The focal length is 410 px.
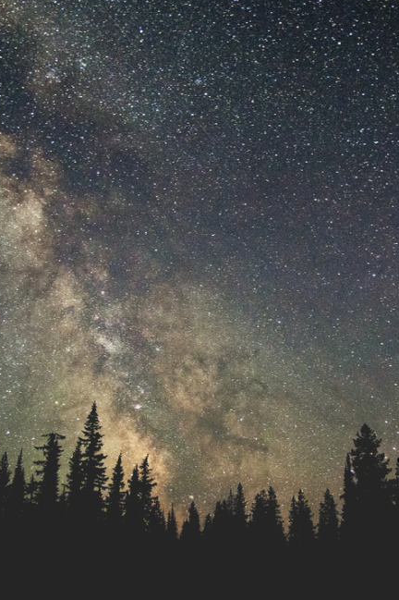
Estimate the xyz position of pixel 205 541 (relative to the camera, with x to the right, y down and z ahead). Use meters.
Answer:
(0.75, 29.86, 50.47)

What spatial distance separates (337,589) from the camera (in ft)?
84.1

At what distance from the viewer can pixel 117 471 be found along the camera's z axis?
1574 inches

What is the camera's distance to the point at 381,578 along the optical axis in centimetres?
2262

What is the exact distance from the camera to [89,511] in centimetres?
2945

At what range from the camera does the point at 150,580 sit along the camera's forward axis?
111 feet

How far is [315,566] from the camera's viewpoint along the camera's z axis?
3387cm

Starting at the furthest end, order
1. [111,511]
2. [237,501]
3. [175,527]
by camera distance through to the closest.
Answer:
[175,527] > [237,501] > [111,511]

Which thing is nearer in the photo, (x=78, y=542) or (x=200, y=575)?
(x=78, y=542)

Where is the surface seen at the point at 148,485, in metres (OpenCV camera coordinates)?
(-5.39, 19.72, 43.17)

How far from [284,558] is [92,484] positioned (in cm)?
2168

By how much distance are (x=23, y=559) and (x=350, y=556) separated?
66.8 ft

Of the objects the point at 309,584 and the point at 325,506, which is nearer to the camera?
the point at 309,584

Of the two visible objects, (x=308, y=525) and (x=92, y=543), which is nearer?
(x=92, y=543)

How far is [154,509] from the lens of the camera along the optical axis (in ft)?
142

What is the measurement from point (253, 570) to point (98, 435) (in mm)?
19376

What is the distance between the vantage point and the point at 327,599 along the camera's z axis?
27.0m

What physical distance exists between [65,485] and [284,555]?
2269cm

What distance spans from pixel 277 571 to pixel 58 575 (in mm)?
20954

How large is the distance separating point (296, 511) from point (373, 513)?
85.3 ft

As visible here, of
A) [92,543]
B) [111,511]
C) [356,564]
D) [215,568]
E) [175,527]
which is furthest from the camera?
[175,527]

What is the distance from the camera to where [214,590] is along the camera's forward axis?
3536cm

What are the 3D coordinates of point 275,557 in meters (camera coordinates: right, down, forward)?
(7.37, 25.06, 39.60)
